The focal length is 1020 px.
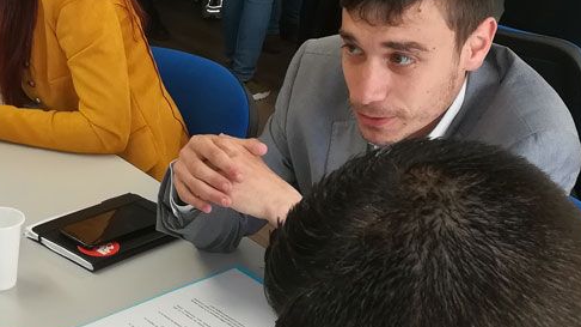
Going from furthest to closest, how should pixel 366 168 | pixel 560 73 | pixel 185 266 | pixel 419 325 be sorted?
pixel 560 73 > pixel 185 266 > pixel 366 168 > pixel 419 325

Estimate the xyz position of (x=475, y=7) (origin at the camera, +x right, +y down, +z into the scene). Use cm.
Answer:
(29, -25, 169)

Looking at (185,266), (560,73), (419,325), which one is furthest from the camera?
(560,73)

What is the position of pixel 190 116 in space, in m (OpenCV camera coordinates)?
(-0.23, -0.11, 2.38)

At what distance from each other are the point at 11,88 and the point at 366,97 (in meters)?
0.98

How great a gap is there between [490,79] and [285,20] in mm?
3836

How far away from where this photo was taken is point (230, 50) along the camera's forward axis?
515 centimetres

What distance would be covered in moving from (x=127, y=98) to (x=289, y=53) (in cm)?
357

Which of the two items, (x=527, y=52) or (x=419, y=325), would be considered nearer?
(x=419, y=325)

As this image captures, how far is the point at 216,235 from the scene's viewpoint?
1.64 meters

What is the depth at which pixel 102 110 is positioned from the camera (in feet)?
6.66

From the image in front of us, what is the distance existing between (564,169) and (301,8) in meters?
3.79

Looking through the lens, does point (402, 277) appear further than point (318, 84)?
No

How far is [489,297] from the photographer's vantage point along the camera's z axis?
0.75 meters

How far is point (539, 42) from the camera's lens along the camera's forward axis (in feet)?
9.12

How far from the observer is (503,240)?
78 centimetres

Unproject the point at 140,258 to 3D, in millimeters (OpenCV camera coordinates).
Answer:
(-244, 154, 1646)

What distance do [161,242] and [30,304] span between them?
279 millimetres

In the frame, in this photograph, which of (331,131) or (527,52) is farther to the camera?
(527,52)

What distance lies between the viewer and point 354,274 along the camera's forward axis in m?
0.79

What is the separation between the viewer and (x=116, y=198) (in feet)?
5.91

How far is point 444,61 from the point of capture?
1.66 meters

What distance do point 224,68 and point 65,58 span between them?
1.21 ft
